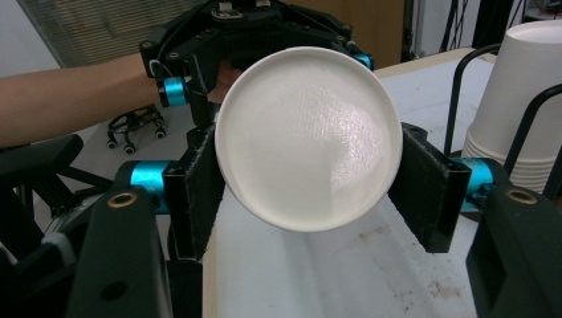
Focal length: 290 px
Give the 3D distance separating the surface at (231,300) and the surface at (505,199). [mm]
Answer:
About 229 millimeters.
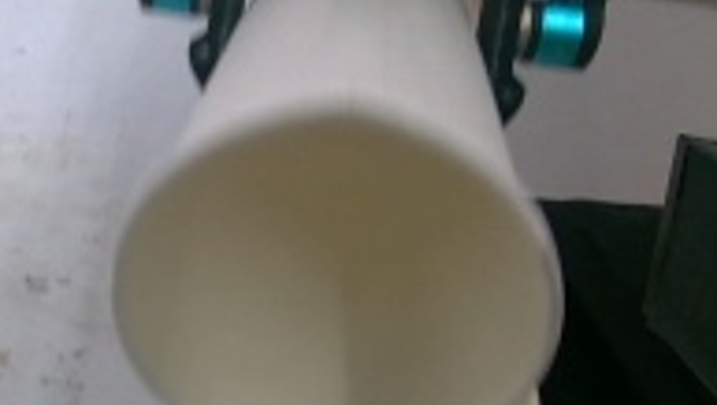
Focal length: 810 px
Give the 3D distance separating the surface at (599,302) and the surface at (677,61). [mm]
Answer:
About 920 millimeters.
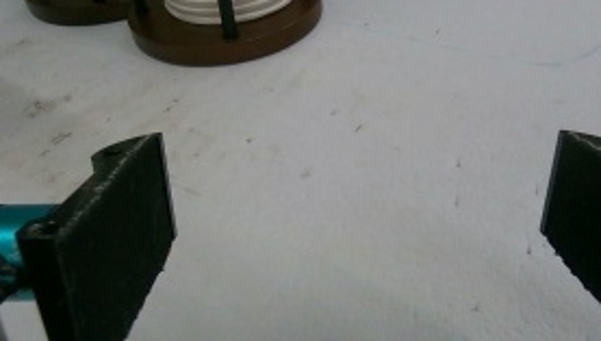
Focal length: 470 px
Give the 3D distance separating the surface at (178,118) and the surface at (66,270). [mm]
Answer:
About 149 millimeters.
